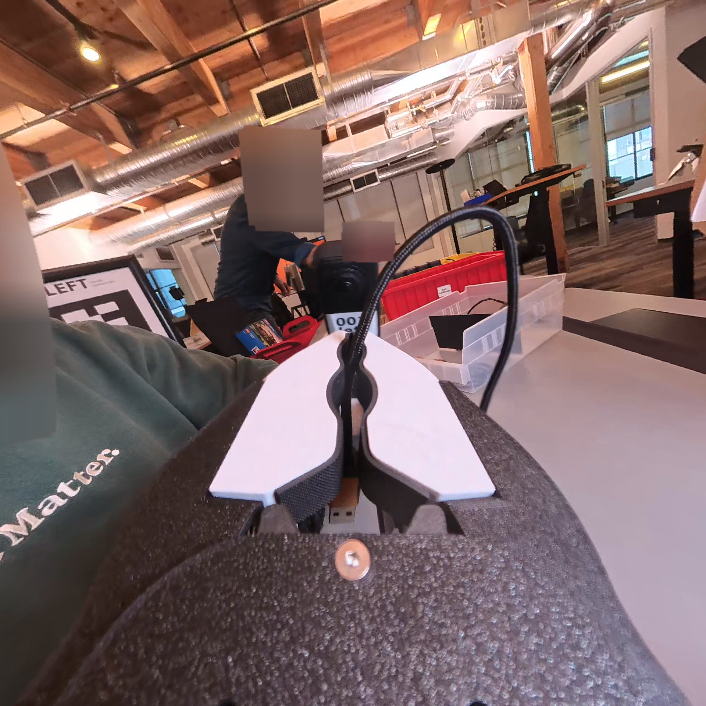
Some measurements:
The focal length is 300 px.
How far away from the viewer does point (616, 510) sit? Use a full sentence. Along the camera's viewing axis, point (616, 510) is 0.7 ft out.
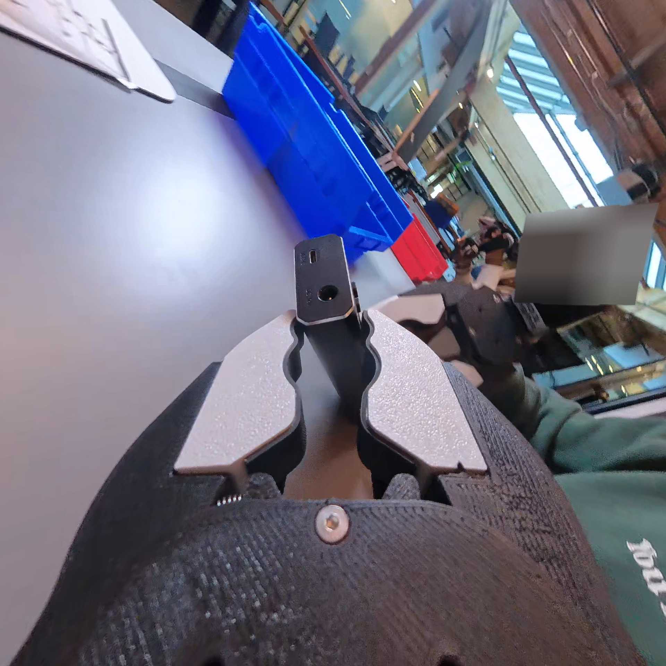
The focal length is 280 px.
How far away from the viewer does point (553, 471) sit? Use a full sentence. Along the camera's viewing axis, point (553, 471) is 1.2 ft out.
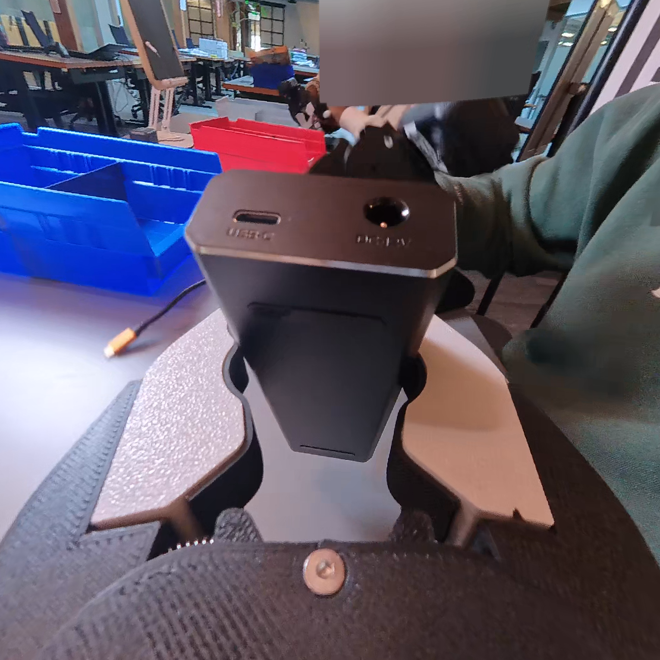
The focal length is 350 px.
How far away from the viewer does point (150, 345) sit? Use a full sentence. Along the camera's viewing axis, point (150, 345) is 1.0 ft out.
